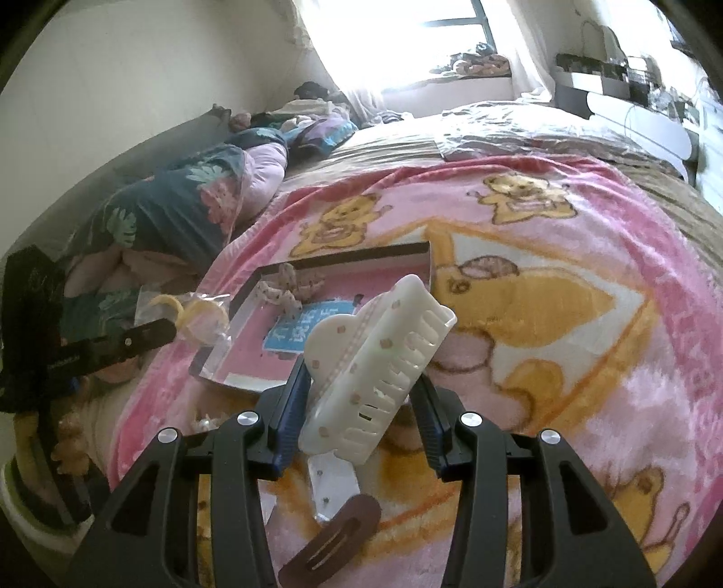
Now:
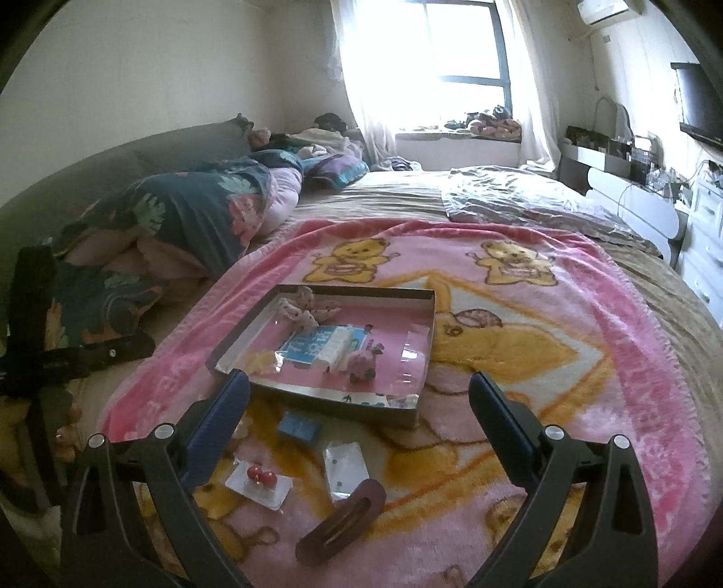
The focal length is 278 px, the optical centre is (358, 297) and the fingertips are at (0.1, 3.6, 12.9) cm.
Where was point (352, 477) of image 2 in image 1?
[340, 491]
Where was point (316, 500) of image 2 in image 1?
[302, 518]
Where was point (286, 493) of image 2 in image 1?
[271, 512]
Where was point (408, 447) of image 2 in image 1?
[407, 448]
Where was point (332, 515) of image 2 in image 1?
[317, 536]
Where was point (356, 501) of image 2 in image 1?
[343, 522]
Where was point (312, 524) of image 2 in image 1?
[299, 545]
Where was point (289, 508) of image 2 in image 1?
[275, 528]
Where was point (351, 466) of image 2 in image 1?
[339, 477]
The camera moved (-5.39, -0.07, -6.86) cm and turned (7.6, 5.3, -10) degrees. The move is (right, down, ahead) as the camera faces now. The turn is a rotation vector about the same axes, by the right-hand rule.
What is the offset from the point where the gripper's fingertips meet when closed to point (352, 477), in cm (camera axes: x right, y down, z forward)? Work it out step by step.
Match in image 1: (340, 491)
Lens distortion: too large to triangulate
Depth by eye ≈ 22.7 cm
Right of the camera ≈ -0.5 cm
Down from the camera ≈ 17.3 cm
From the fingertips = (right, down, depth) - fingertips = (-0.5, 17.3, 22.7) - (0.1, 3.6, 12.9) = (-0.6, 13.7, 9.8) cm
If I closed now, would that point be between the fingertips? no
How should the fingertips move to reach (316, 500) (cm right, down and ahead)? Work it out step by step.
Match in image 1: (302, 518)
Lens distortion: too large to triangulate
Depth by eye ≈ 21.1 cm
Right of the camera ≈ -4.0 cm
Down from the camera ≈ 19.4 cm
From the fingertips = (right, down, depth) - fingertips = (-4.0, 19.4, 21.1) - (0.1, 3.6, 12.9) = (-4.1, 15.8, 8.2) cm
If I closed now, would that point be between the fingertips? no
